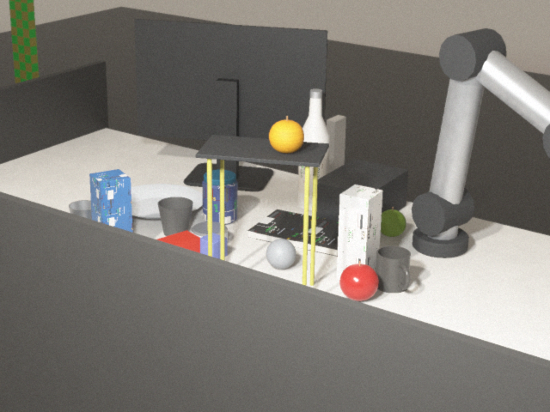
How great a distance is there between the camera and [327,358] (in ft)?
5.324

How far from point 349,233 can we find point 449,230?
29.3 cm

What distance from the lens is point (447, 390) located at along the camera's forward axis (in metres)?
1.512

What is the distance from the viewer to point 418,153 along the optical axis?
5092 millimetres

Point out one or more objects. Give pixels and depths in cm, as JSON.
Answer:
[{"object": "monitor", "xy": [225, 84], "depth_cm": 274.0}, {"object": "box", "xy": [358, 227], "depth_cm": 221.1}]

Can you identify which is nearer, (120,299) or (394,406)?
(394,406)

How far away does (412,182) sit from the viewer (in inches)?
185.35

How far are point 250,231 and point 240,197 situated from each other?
0.265 m

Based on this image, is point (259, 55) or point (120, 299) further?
point (259, 55)

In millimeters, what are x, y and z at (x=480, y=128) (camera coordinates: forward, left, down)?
(5488, -1071, -405)

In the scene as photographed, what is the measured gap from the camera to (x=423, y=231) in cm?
240.7

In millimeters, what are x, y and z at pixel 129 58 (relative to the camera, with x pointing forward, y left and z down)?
(6786, 937, -948)

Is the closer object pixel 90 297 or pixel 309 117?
pixel 90 297

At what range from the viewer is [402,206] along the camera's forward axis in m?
2.676

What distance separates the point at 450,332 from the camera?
1.495 metres

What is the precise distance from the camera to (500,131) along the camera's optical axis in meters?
5.437

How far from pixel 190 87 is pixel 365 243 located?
813mm

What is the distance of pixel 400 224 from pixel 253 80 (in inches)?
22.74
